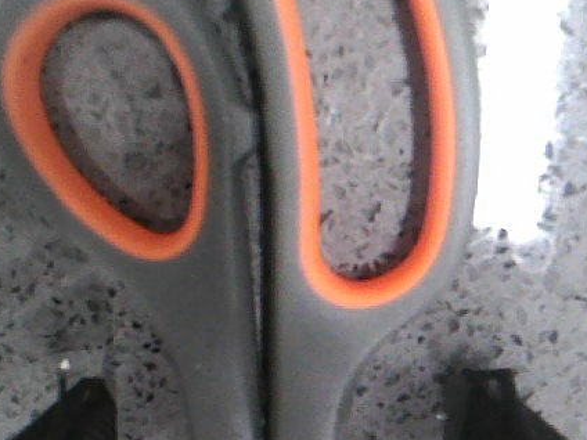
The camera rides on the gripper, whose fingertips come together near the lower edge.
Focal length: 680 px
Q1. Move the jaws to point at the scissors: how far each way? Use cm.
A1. left 0.4 and up 0.4

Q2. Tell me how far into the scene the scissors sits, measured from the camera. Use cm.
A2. 11.9

